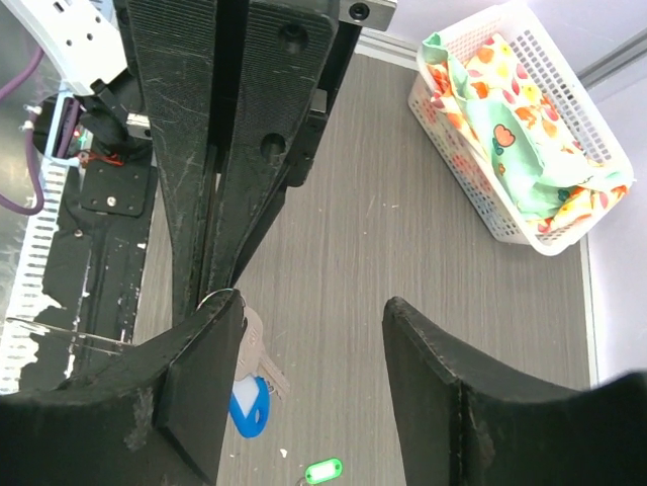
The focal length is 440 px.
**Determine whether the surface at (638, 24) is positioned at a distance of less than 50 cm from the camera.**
no

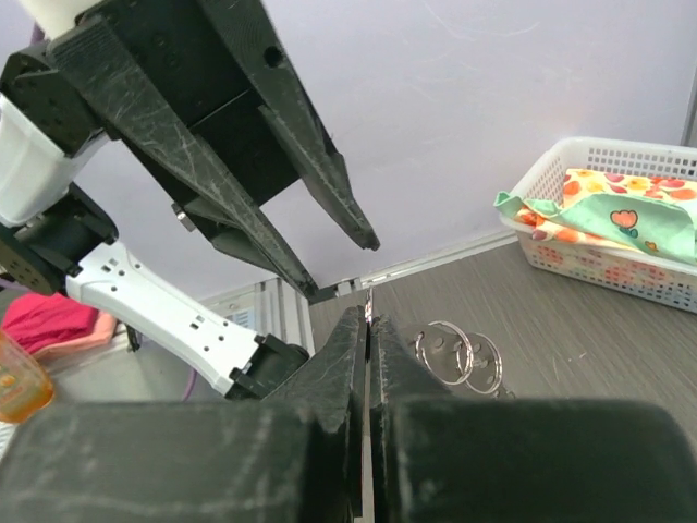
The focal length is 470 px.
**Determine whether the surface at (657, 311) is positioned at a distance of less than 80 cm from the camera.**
yes

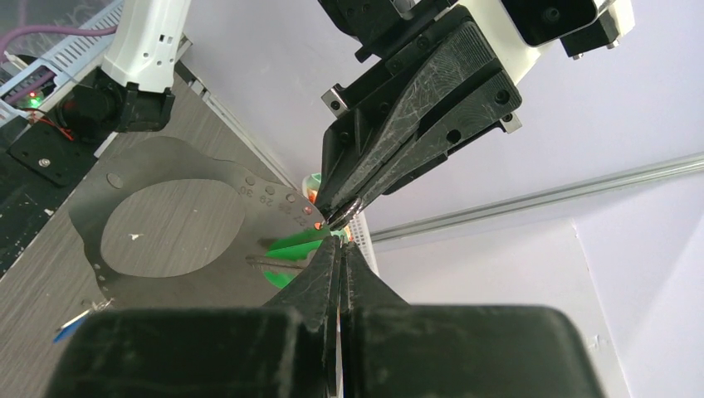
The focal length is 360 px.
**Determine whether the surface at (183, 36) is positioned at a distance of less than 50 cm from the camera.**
no

